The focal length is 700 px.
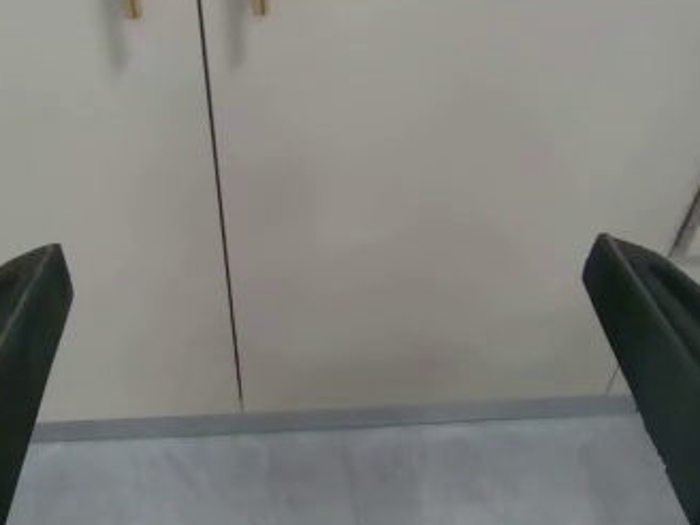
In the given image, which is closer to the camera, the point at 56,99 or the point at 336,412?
the point at 56,99

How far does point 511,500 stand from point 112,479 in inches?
18.12

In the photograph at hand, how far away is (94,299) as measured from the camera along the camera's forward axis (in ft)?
2.00

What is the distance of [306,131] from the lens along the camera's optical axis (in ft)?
1.73

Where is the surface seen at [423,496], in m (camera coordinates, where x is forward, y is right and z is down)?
(0.791, 0.082, 0.267)

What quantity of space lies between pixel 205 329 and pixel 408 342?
7.90 inches

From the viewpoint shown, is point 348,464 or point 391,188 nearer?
point 391,188

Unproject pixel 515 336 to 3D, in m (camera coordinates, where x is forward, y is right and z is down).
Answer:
(0.710, 0.163, 0.074)

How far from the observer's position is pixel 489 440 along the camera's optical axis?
85.1 cm

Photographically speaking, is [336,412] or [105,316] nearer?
[105,316]

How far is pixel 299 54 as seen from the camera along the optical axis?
1.593ft

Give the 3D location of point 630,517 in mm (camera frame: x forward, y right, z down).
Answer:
(797, 313, 287)

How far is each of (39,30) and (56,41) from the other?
0.01 metres

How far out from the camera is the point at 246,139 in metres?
0.52

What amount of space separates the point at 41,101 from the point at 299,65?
187 mm

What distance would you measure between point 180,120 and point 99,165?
0.248 ft

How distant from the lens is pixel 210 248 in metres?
0.59

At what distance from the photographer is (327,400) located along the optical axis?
74.2 centimetres

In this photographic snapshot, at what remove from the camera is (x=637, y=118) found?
0.56 meters

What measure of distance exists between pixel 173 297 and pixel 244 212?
4.57 inches

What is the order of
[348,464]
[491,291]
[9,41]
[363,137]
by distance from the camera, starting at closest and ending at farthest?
[9,41] → [363,137] → [491,291] → [348,464]

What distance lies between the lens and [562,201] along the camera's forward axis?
1.979ft

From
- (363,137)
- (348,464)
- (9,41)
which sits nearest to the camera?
(9,41)
